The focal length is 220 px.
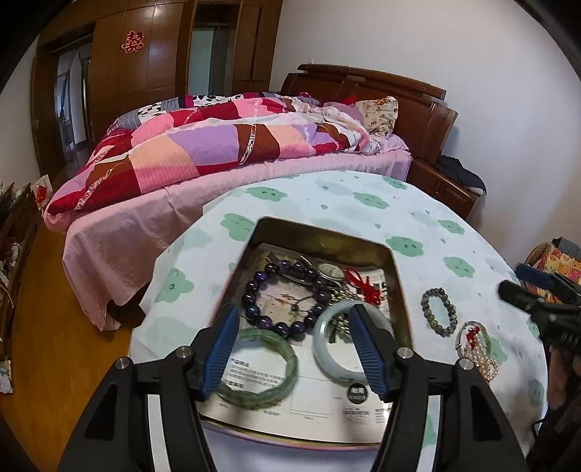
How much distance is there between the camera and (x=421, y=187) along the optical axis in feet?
4.280

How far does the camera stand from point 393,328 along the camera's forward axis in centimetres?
17.7

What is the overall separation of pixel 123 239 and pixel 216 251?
0.531 m

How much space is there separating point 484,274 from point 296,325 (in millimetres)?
339

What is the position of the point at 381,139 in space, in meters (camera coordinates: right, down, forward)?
(0.586, -0.731, 1.269)

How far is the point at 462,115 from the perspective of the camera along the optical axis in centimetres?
106.8

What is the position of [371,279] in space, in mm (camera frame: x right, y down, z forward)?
(88, 33, 237)

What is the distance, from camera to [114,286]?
1.892 ft

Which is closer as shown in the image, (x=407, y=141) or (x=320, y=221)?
(x=320, y=221)

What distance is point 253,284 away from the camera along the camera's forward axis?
0.653ft

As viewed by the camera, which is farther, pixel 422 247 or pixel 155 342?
pixel 422 247

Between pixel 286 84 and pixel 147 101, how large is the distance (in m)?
1.766

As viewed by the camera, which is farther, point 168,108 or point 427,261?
point 168,108

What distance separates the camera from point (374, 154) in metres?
1.158

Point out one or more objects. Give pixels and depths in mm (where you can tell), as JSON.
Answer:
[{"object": "purple bead bracelet", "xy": [281, 298]}, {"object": "open metal tin", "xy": [327, 234], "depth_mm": 233}, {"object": "patchwork quilt", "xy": [218, 145], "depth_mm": 683}, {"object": "grey bead bracelet", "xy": [438, 311]}, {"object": "pale jade bangle", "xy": [336, 354]}, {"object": "green bangle", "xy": [259, 365]}]

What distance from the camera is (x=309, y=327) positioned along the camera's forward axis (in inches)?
7.33

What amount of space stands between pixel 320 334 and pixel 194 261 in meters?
0.147

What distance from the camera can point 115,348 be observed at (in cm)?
62.1
